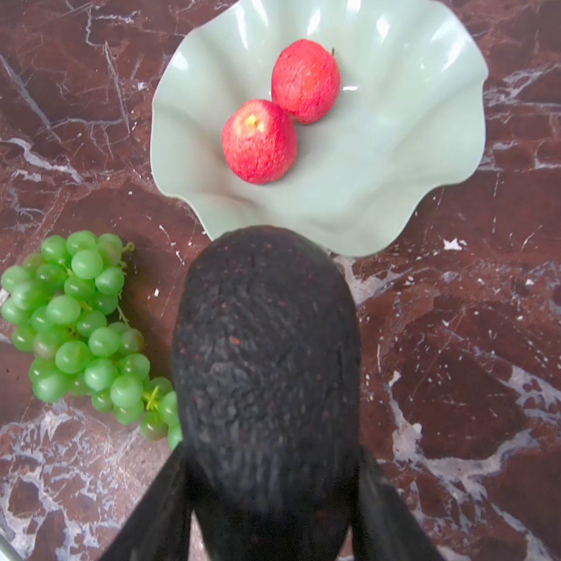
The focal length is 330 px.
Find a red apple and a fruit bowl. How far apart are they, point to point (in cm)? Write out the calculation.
Red apple: pixel (257, 133), depth ≈ 22.9 cm
Fruit bowl: pixel (397, 142), depth ≈ 25.4 cm
Difference in the image plane ≈ 10.7 cm
Depth difference = 25.4 − 22.9 = 2.5 cm
Distance = √(difference in the image plane² + depth difference²) = √(10.7² + 2.5²) = 11.0 cm
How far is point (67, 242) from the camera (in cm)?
23.3
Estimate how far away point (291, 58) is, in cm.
24.8
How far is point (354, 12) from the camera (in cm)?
25.8
